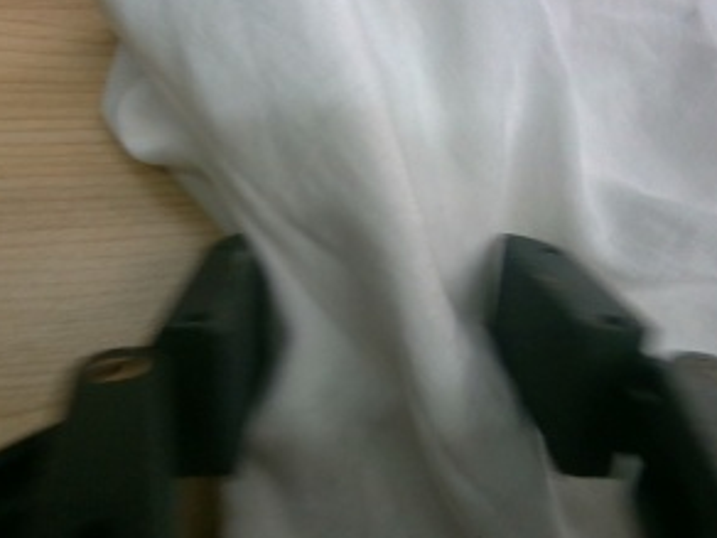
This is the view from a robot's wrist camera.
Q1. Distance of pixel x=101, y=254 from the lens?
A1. Looks like 108 mm.

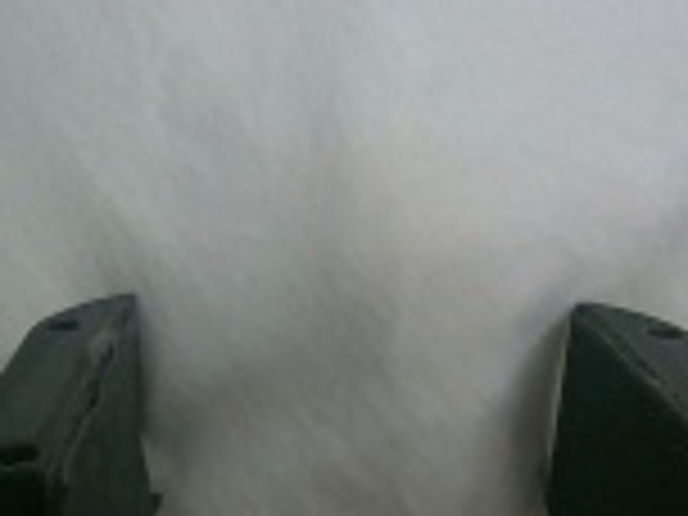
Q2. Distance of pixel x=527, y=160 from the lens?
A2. Looks like 109 mm.

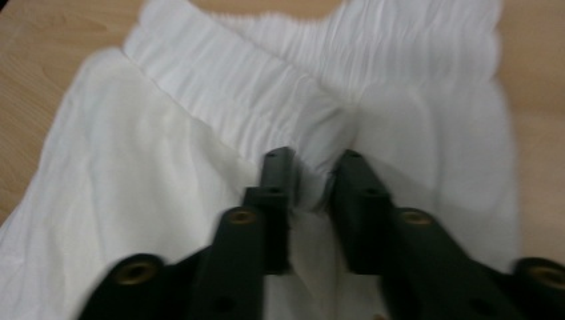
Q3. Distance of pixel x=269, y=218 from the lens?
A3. Looks like 75 mm.

